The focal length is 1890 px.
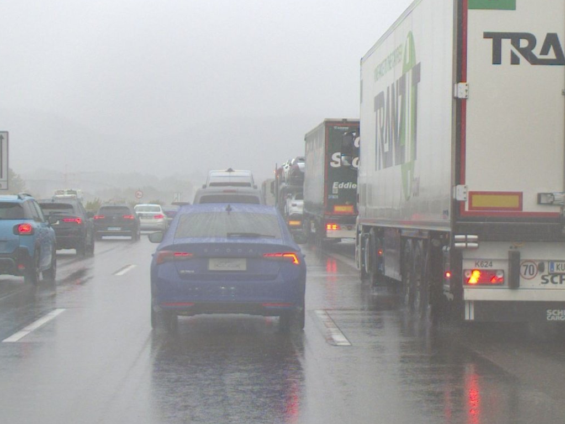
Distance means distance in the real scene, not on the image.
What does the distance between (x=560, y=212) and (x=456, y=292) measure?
135 centimetres

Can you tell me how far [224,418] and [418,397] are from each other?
2297 millimetres

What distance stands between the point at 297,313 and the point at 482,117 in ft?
9.75

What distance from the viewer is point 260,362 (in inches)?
805

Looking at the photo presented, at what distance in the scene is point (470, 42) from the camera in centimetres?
1941

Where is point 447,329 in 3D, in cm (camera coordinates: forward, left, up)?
(1945, -169, -120)

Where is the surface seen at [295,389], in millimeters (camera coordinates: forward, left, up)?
(20434, -145, -1905)

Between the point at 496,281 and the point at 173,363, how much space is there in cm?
360

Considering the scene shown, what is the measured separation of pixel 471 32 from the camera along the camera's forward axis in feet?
63.6

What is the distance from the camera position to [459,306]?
1930 cm

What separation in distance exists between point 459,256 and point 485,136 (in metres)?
1.25

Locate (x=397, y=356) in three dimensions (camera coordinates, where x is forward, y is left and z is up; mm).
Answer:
(19496, -1185, -1474)

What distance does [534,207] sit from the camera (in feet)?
63.5

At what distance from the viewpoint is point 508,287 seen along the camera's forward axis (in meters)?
19.5

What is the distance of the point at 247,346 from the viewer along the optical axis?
20.3 metres

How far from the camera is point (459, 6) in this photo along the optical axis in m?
19.3

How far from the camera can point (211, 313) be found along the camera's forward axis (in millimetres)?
20634

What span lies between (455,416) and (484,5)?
4197mm
